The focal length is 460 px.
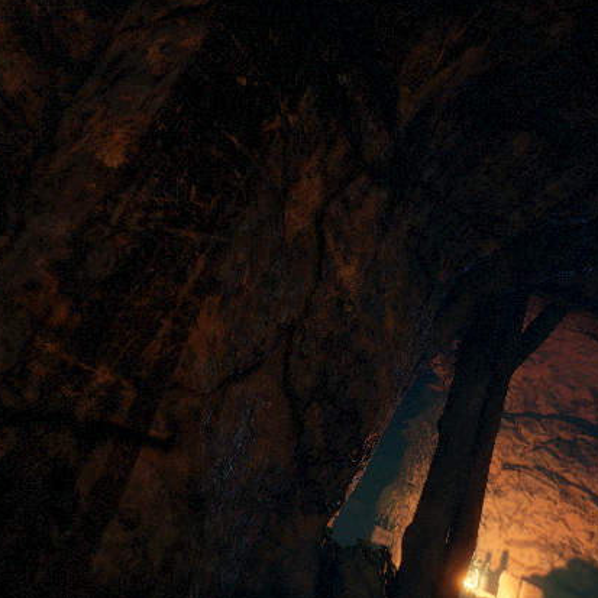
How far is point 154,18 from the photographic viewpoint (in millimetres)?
2580

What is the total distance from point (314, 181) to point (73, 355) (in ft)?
6.31

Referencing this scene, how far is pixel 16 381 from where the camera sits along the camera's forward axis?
1894 millimetres

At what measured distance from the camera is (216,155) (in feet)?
7.87

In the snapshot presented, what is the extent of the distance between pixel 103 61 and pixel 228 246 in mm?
1386

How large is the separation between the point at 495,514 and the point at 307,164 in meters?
8.72

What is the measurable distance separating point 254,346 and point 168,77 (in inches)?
66.4

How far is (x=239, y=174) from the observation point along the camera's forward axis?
2.50m

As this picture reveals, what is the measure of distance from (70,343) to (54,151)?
1.03 metres

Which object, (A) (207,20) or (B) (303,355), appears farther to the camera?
(B) (303,355)

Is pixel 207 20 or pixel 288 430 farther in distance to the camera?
pixel 288 430

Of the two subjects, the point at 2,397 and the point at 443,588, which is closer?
the point at 2,397

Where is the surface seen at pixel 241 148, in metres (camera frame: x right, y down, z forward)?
(-0.33, -0.85, 2.51)

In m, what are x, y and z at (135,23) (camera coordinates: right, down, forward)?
(-1.01, -1.70, 2.62)

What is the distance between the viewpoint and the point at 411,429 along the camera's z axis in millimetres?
9804

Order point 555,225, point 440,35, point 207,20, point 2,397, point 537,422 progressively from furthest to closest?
point 537,422
point 555,225
point 440,35
point 207,20
point 2,397

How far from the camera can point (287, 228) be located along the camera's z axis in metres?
3.07

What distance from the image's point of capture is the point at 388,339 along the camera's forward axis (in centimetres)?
443

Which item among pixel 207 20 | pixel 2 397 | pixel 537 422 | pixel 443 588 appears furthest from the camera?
pixel 537 422

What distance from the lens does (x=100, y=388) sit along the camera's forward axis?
2031 millimetres

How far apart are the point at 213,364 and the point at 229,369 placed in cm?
22

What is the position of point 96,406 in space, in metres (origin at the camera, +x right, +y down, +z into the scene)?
(-0.91, 0.47, 2.00)

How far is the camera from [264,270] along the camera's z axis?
9.49 feet
